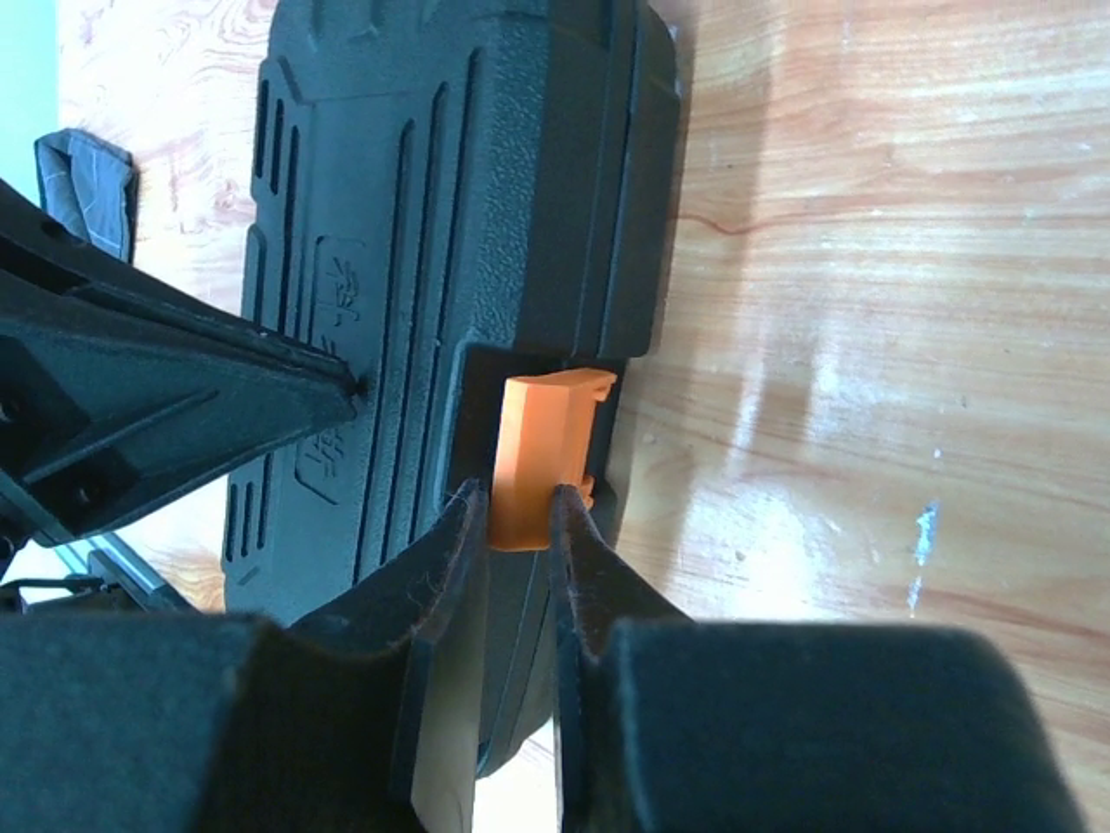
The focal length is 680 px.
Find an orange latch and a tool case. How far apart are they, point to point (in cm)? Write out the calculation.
Orange latch: pixel (548, 408), depth ≈ 13.9 cm
Tool case: pixel (463, 157), depth ≈ 16.1 cm
Gap in the image plane ≈ 6.4 cm
Depth gap = 16.1 - 13.9 = 2.2 cm
Straight-line distance = √(gap in the image plane² + depth gap²) = √(6.4² + 2.2²) = 6.8 cm
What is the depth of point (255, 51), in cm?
37.4
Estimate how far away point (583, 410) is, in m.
0.147
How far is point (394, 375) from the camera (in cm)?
18.2
